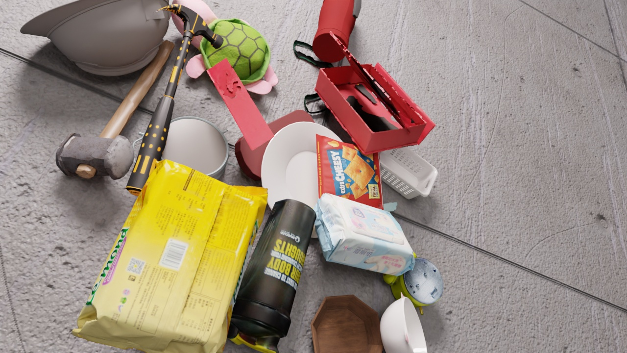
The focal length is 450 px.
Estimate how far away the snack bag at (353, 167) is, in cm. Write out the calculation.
Opposite edges: (317, 134), (382, 209)
Physical size across the view ≈ 18.2 cm
Size in pixels = √((382 − 317)² + (209 − 134)²) = 99 px
Distance from the camera = focal length × physical size / size in pixels = 450 × 18.2 / 99 = 82.7 cm
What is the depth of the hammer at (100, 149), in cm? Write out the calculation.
Opposite edges: (56, 162), (174, 44)
Physical size across the view ≈ 27.4 cm
Size in pixels = √((174 − 56)² + (162 − 44)²) = 167 px
Distance from the camera = focal length × physical size / size in pixels = 450 × 27.4 / 167 = 73.8 cm
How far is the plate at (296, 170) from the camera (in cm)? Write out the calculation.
Opposite edges: (312, 122), (312, 208)
Physical size across the view ≈ 15.5 cm
Size in pixels = 208 − 122 = 86 px
Distance from the camera = focal length × physical size / size in pixels = 450 × 15.5 / 86 = 81.1 cm
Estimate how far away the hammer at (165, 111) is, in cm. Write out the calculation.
Opposite edges: (173, 3), (137, 195)
Physical size across the view ≈ 30.4 cm
Size in pixels = √((173 − 137)² + (195 − 3)²) = 195 px
Distance from the camera = focal length × physical size / size in pixels = 450 × 30.4 / 195 = 70.2 cm
